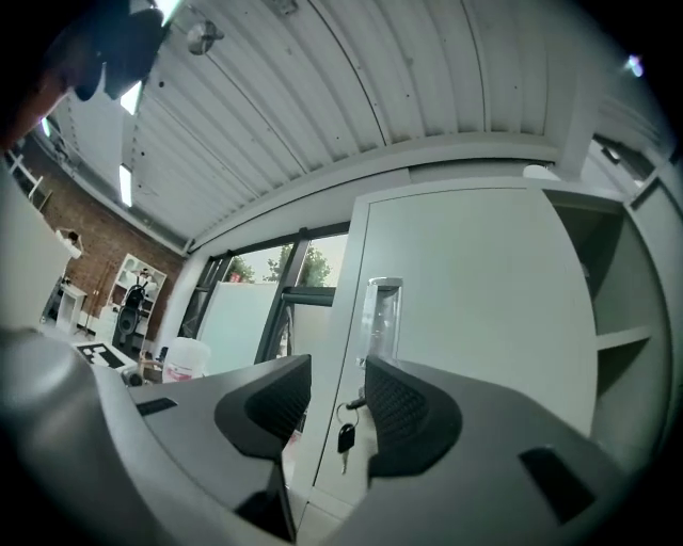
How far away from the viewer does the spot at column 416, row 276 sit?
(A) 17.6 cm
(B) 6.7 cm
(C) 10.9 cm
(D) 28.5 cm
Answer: (A) 17.6 cm
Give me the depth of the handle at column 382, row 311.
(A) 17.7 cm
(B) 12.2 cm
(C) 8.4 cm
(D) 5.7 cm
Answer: (A) 17.7 cm
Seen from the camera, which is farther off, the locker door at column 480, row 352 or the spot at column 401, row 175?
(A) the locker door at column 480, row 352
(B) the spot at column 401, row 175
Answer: (B) the spot at column 401, row 175
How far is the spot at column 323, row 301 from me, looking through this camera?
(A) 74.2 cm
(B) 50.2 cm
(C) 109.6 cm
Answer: (C) 109.6 cm
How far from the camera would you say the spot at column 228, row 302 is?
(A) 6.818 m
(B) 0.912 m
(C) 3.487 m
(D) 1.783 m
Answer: (D) 1.783 m
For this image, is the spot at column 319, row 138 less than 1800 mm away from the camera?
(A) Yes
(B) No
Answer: (A) Yes
